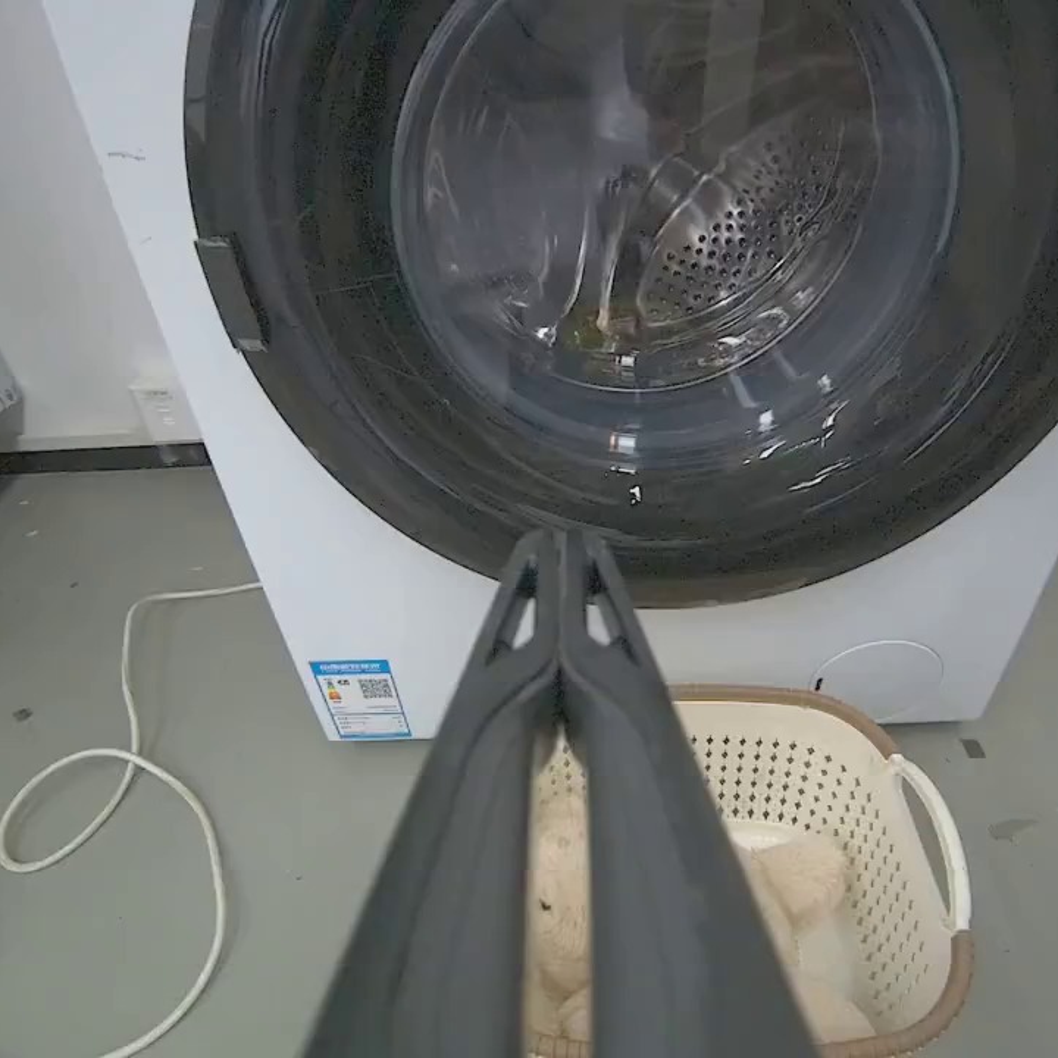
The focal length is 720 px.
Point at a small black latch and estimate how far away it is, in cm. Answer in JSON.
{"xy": [243, 321], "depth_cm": 38.1}
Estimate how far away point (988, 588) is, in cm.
54.9
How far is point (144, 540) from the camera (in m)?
1.00
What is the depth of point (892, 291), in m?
0.43
